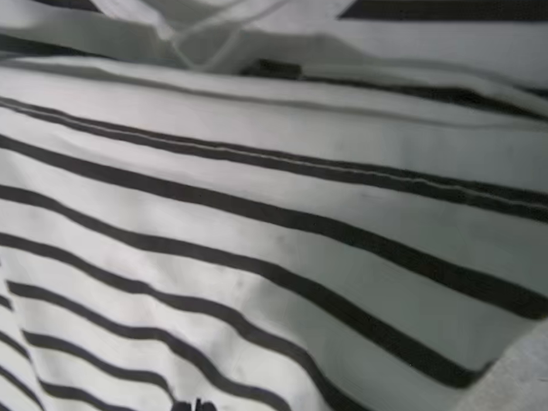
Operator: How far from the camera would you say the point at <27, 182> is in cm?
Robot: 13.3 cm
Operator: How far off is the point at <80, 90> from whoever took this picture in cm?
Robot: 11.6 cm
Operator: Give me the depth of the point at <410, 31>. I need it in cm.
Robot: 10.7 cm
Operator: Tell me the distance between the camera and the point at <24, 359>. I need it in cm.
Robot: 16.6 cm
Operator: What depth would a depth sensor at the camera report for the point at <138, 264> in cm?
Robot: 13.0 cm
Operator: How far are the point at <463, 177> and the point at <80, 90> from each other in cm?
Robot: 11.0 cm
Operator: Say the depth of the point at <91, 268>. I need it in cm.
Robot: 13.7 cm
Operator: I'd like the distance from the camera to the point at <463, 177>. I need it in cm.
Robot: 11.1 cm
